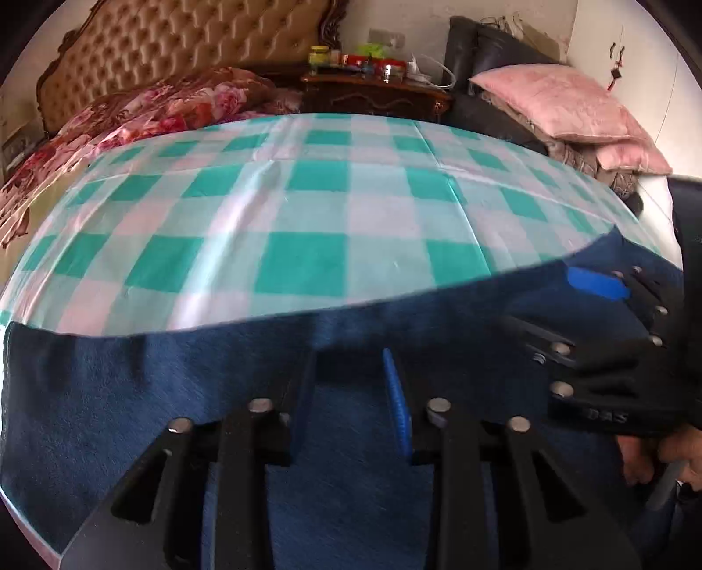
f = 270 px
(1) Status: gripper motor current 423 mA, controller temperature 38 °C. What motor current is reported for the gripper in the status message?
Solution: The reported gripper motor current is 423 mA.
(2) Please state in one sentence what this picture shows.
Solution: The picture shows a dark-blue piece of fabric lying on a checkered cover in a bedroom, with black gripper jaws in the foreground.
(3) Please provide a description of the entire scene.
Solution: A dark-blue cloth lies across a surface covered with a green and white checkered sheet, and black gripper parts extend into view from the bottom and the right, where a hand is partly visible. Behind it are a bed with a tufted headboard and floral bedding, a wooden nightstand holding jars and other items, and a dark seat with pink cushions. A white cabinet stands at the far right.
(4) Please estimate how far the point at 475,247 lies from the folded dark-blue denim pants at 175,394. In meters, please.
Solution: Measured in 3D, the distance from the point at 475,247 to the folded dark-blue denim pants at 175,394 is 0.223 m.
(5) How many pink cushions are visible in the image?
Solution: Two pink cushions.
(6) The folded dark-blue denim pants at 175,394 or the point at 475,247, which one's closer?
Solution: Looking at the point at 475,247 and the folded dark-blue denim pants at 175,394, the camera sits closer to the folded dark-blue denim pants at 175,394.
